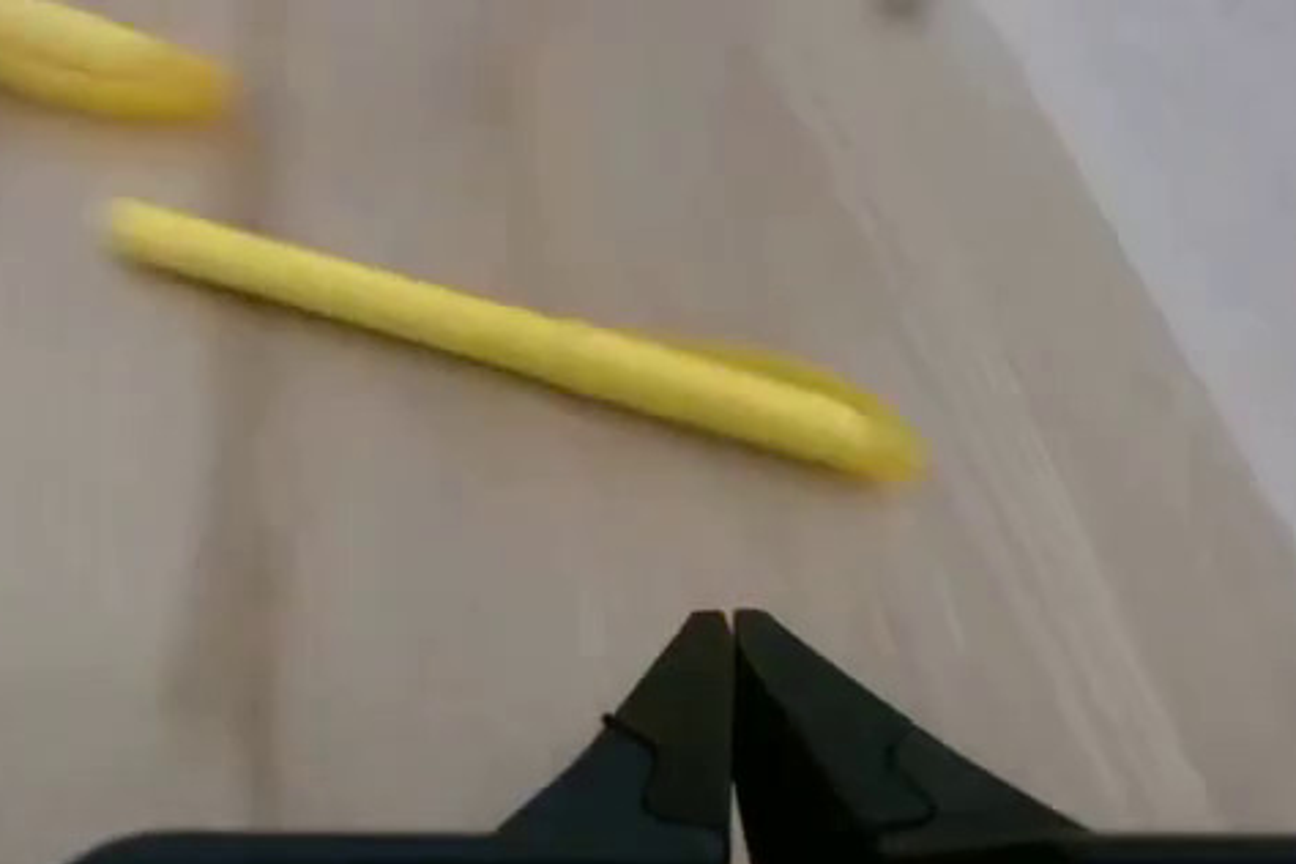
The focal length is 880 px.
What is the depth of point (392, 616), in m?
0.127
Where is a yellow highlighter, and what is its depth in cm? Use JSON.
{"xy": [736, 395], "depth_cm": 15.1}
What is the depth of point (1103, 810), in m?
0.137
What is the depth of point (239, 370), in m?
0.141
